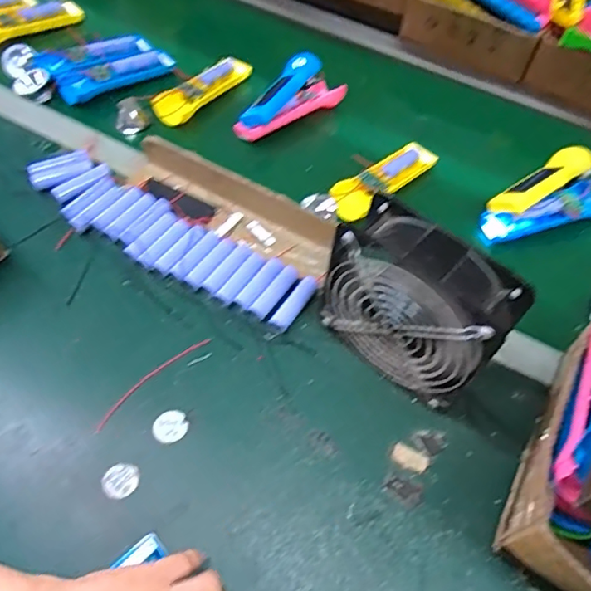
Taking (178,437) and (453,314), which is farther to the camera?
(178,437)

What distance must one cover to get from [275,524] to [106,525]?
0.131 meters

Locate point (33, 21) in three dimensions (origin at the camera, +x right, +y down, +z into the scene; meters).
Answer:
(-0.396, -0.413, 0.801)

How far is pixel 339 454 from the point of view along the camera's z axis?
45.4 cm

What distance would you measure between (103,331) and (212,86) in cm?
38.6

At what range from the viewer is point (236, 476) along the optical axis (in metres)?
0.437

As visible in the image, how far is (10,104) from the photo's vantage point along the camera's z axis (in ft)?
2.342

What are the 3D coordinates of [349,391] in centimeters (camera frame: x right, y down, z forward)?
(5.0, 8.8, 48.8)

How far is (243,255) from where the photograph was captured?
1.832ft

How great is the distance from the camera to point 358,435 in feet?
1.524

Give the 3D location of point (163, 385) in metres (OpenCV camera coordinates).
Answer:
(-0.119, 0.082, 0.481)

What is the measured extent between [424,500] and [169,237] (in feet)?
1.165

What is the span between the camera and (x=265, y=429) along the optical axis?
1.518 ft

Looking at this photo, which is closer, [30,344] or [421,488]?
[421,488]

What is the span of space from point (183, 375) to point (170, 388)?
0.053 ft

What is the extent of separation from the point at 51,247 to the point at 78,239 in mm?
28

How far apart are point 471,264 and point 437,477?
185 millimetres

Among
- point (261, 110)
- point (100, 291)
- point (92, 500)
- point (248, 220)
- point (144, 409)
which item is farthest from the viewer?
point (261, 110)

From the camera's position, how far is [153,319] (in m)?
0.524

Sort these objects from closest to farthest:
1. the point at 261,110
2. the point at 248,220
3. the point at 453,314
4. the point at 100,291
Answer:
the point at 453,314
the point at 100,291
the point at 248,220
the point at 261,110

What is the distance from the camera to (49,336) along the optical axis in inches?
19.96

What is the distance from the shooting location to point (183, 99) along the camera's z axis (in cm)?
70.2

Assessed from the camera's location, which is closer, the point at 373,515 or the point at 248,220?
the point at 373,515
